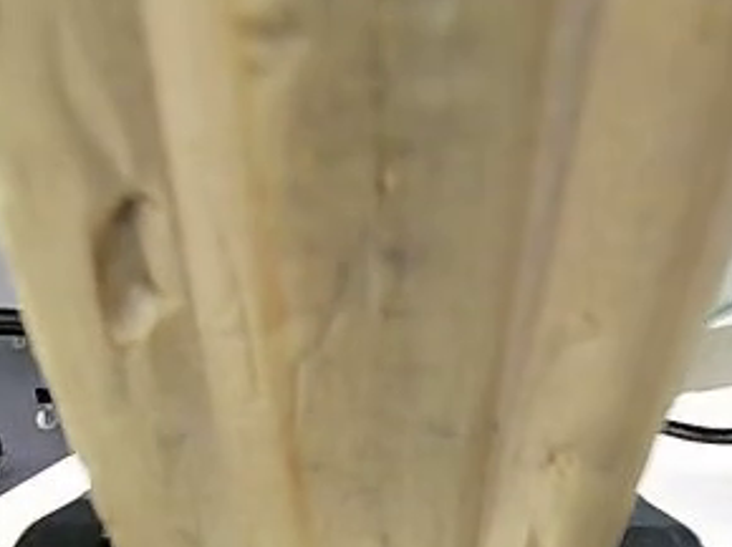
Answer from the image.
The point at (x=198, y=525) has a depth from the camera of 59 mm.
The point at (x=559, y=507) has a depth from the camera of 59 mm.
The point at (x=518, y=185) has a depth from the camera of 52 mm.
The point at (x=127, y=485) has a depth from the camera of 59 mm.
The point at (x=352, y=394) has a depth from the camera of 55 mm.
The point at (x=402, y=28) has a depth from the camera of 48 mm.
